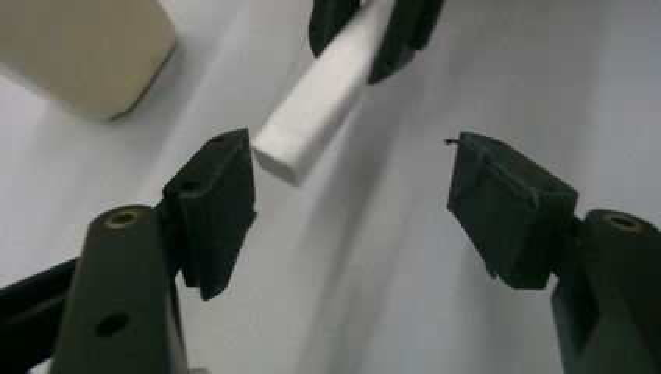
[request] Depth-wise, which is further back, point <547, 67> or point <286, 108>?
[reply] Point <547, 67>
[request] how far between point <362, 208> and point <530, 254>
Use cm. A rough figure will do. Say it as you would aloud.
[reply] Nine centimetres
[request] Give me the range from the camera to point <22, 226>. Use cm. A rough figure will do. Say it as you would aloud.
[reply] Twenty centimetres
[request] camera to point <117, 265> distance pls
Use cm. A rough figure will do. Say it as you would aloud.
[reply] Six centimetres
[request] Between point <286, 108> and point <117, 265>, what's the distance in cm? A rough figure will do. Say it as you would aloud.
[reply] Eight centimetres
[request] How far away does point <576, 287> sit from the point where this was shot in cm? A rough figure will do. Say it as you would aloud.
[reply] Seven centimetres
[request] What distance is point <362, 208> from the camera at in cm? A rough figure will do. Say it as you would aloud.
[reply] Sixteen centimetres
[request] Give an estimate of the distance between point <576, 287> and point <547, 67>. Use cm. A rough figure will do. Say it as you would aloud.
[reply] Fifteen centimetres
